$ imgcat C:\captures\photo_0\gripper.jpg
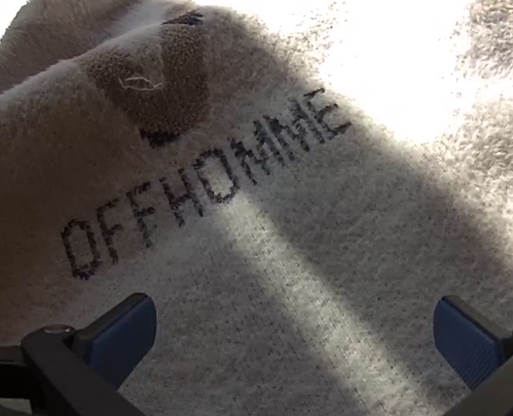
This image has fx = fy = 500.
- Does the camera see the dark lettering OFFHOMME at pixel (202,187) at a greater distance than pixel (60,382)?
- yep
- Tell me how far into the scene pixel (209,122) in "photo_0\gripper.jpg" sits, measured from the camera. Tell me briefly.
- About 25.1 centimeters from the camera.
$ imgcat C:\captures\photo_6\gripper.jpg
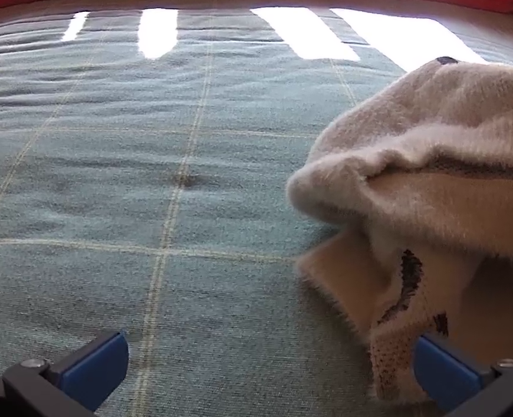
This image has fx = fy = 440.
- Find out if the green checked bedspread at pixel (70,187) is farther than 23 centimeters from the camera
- yep
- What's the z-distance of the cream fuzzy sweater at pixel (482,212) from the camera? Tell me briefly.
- 20.7 centimeters, roughly.
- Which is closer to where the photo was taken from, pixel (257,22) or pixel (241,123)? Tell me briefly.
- Pixel (241,123), I think.
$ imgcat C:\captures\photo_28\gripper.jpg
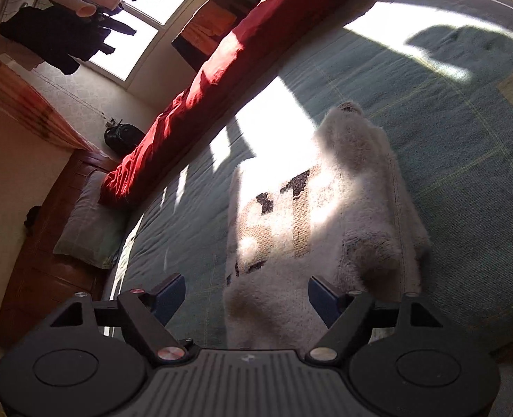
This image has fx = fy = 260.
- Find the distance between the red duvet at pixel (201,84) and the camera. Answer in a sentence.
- The red duvet at pixel (201,84) sits about 90.9 centimeters away.
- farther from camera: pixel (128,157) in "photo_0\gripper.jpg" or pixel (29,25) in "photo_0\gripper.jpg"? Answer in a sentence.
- Pixel (29,25) in "photo_0\gripper.jpg" is the more distant one.
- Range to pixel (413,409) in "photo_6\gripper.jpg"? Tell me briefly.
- Depth: 21.6 centimeters.
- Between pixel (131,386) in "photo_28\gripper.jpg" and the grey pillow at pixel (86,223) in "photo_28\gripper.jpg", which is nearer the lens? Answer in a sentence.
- I'd say pixel (131,386) in "photo_28\gripper.jpg".
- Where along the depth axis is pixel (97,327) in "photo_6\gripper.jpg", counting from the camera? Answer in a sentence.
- Pixel (97,327) in "photo_6\gripper.jpg" sits about 24.9 centimeters away.
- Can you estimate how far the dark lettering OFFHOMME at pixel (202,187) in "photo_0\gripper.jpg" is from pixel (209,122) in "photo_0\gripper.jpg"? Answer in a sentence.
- I'd say 3.8 centimeters.
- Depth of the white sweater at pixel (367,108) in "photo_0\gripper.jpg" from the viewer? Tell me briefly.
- 23.5 centimeters.
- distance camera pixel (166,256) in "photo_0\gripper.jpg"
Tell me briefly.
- Estimated at 21.8 centimeters.
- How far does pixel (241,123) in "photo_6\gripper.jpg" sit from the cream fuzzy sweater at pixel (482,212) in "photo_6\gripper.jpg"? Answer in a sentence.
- It's about 25.8 centimeters.
